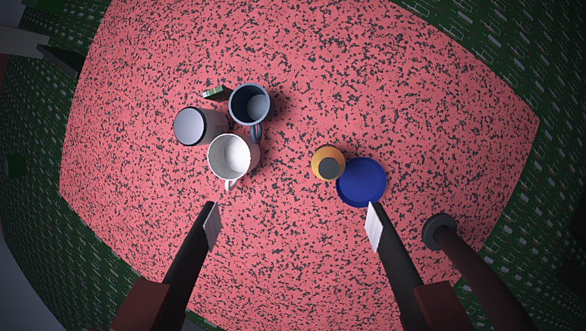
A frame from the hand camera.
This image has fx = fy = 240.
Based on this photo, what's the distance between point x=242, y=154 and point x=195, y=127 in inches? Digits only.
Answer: 5.1
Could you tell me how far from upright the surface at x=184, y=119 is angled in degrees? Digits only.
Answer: 90
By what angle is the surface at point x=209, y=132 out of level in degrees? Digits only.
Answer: 90
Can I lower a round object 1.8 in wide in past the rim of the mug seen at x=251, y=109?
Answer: Yes.
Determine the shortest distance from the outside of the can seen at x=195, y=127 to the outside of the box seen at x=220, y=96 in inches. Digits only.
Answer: 0.7
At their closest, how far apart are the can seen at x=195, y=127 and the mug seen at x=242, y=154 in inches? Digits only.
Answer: 0.3
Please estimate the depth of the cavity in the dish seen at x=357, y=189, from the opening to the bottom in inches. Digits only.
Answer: 0.6
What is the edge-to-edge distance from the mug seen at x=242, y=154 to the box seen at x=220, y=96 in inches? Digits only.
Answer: 3.1
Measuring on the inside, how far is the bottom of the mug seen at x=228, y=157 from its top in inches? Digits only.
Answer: 2.8
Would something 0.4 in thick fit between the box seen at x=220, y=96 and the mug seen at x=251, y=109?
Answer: Yes.
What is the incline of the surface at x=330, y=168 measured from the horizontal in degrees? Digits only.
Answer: 0
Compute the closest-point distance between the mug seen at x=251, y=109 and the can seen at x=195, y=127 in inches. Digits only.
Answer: 1.5
